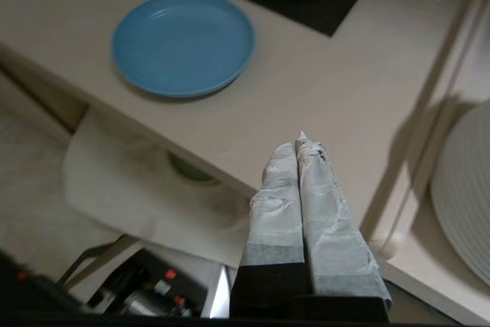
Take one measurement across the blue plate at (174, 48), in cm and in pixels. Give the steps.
Physical span: about 18.6 cm
Edge pixels: (111, 48), (253, 48)
Apparent span = 253 - 111 = 142 px
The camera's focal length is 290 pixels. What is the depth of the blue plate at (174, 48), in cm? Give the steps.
Depth = focal length * physical span / apparent span = 290 * 18.6 / 142 = 38.0 cm
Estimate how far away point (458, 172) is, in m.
0.27
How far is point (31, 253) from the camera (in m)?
1.07
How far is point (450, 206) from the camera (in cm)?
28.3
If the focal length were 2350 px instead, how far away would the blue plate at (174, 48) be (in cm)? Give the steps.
Depth = focal length * physical span / apparent span = 2350 * 18.6 / 142 = 307.8 cm
